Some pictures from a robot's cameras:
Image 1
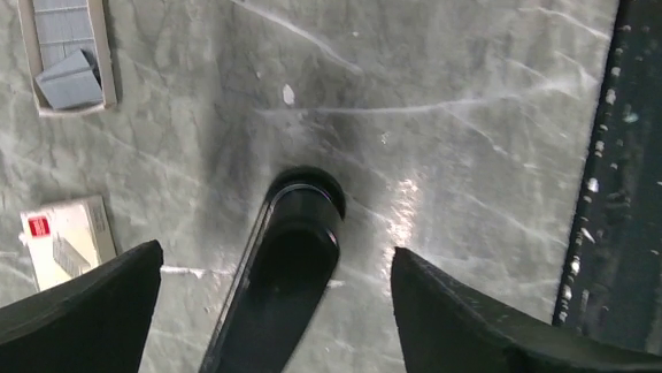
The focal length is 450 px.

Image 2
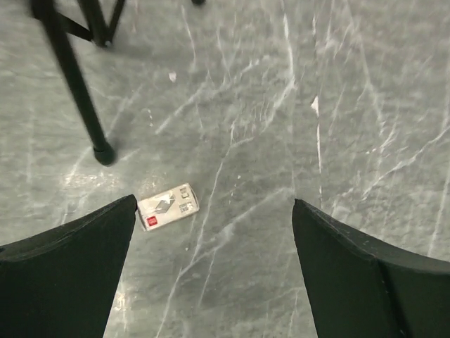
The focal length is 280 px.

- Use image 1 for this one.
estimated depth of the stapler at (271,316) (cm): 15.7
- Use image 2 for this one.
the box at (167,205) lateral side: left
